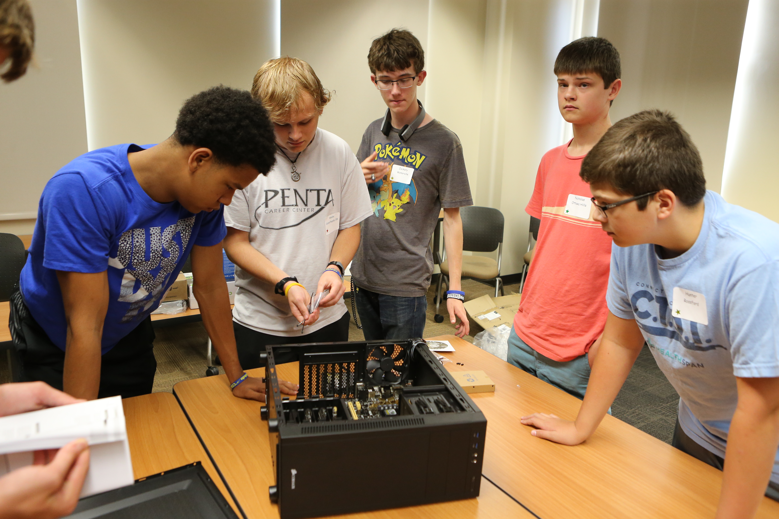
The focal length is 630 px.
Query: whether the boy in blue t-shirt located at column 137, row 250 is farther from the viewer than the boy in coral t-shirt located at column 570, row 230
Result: No
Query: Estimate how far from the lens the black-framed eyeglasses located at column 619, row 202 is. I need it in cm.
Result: Its depth is about 113.3 centimeters.
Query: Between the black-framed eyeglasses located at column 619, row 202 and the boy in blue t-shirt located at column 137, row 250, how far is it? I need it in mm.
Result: That's roughly 936 millimeters.
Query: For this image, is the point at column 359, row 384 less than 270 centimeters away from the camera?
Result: Yes
